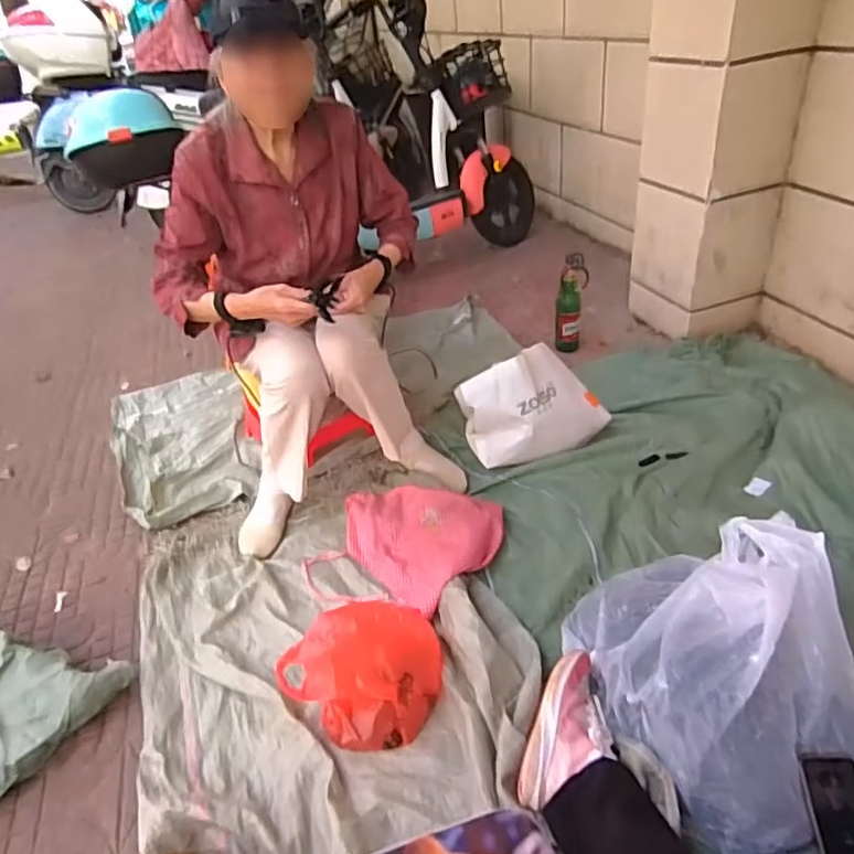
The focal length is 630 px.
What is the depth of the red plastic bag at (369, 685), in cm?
101.4
